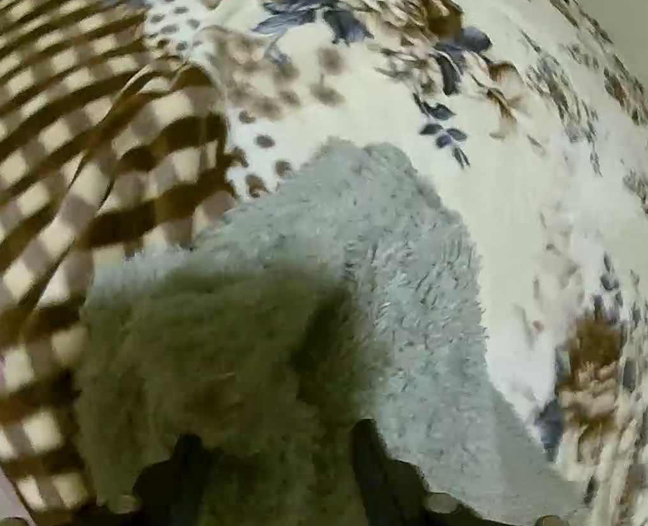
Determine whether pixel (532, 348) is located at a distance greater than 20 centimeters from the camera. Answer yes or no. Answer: Yes.
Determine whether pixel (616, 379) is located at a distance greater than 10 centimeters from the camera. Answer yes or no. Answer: Yes.
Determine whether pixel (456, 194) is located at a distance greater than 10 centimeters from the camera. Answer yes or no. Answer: Yes.
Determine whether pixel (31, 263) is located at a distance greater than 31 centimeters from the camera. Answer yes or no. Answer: No.
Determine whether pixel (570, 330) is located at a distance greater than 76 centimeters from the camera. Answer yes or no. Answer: No.
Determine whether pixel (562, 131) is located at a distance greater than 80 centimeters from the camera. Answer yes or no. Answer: No.
